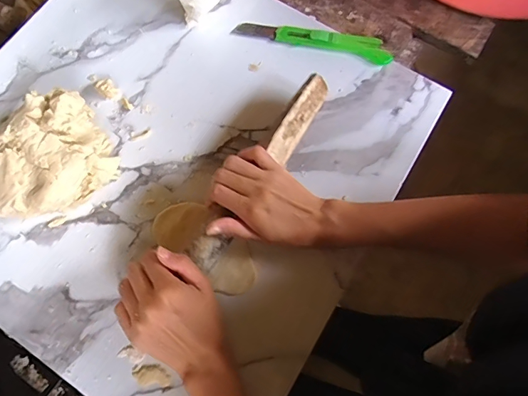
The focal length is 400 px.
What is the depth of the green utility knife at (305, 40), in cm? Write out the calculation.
Opposite edges: (238, 24), (393, 58)
True size across the view: about 19.8 cm
Apparent size = sqrt((393 - 238)^2 + (58 - 24)^2) = 159 px
Distance = focal length * true size / apparent size = 400 * 19.8 / 159 = 49.8 cm
